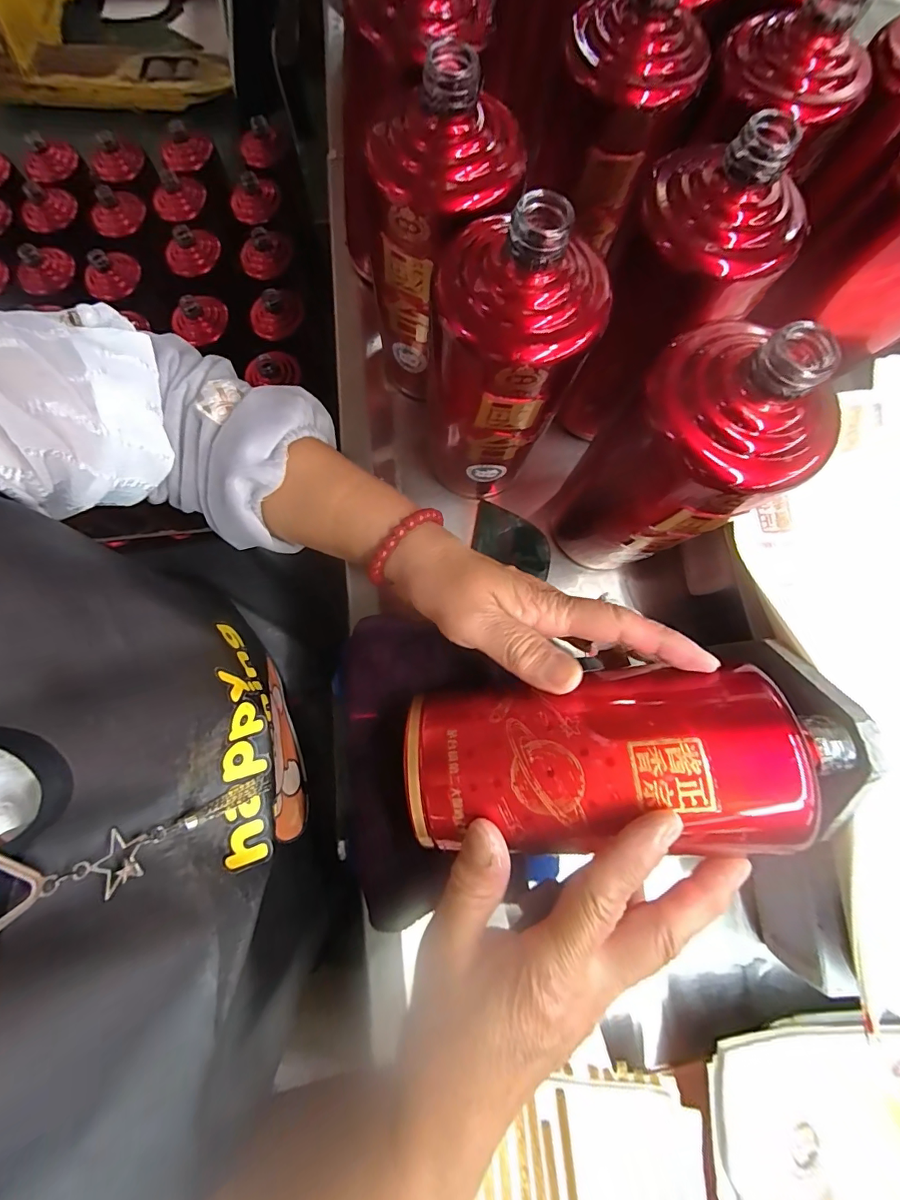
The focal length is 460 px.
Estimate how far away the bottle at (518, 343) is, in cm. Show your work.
Edges: (571, 206), (428, 459)
Physical span ~ 17.0 cm
Apparent span = sqrt((571 - 428)**2 + (459 - 206)**2) = 291 px
Distance from the camera = focal length * physical span / apparent span = 460 * 17.0 / 291 = 26.9 cm
